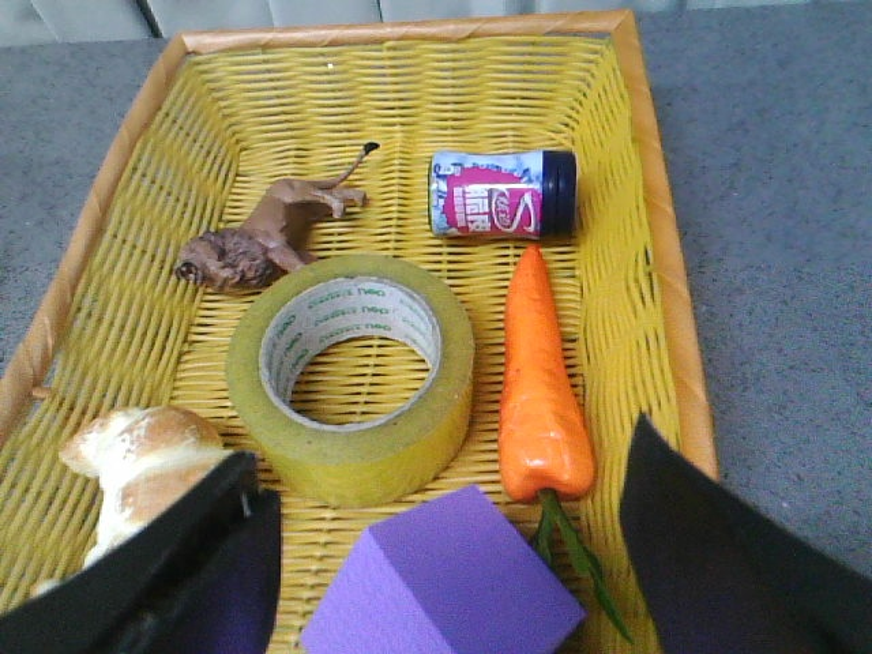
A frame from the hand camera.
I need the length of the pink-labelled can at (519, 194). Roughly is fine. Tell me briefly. That's around 76 mm.
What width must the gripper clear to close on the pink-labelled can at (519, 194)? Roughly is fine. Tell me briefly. I'd estimate 43 mm.
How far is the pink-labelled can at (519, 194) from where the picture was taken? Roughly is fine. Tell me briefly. About 351 mm from the camera.
